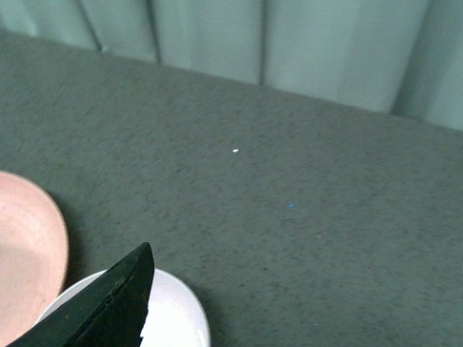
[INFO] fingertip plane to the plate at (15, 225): 20 cm
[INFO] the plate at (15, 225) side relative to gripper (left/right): Left
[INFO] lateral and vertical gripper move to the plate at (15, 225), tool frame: Left 25 cm; down 15 cm
